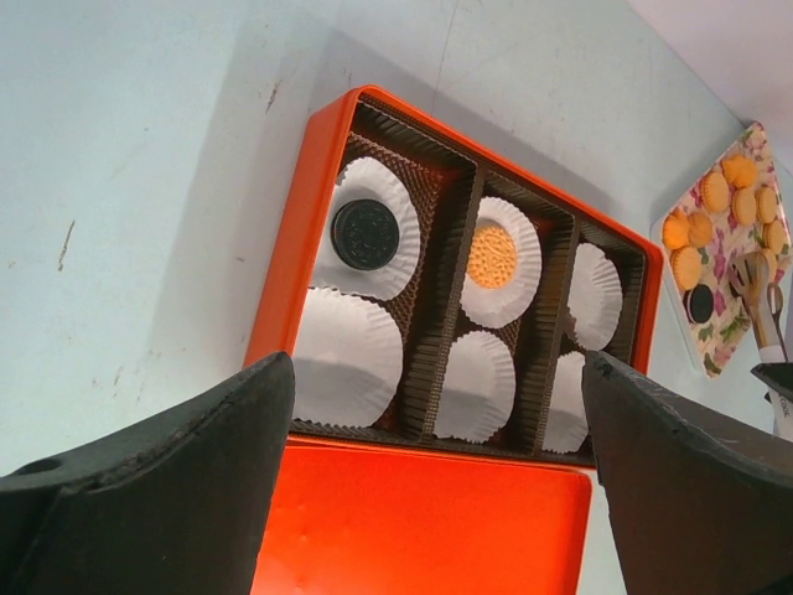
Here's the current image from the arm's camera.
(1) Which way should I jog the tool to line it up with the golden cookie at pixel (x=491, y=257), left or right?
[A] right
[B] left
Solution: A
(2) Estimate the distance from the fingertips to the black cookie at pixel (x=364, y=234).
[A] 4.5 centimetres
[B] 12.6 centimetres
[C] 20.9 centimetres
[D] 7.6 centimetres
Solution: C
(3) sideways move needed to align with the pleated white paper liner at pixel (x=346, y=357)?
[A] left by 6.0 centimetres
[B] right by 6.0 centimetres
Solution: A
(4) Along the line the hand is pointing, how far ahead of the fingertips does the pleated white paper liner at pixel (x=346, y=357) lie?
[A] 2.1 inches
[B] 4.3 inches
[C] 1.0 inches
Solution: B
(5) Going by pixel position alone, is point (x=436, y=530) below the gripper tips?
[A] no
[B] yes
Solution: B
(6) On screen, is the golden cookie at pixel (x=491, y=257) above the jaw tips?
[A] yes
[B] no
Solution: A
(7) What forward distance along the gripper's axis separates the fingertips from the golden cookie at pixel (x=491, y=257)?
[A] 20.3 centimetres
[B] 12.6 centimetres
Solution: A
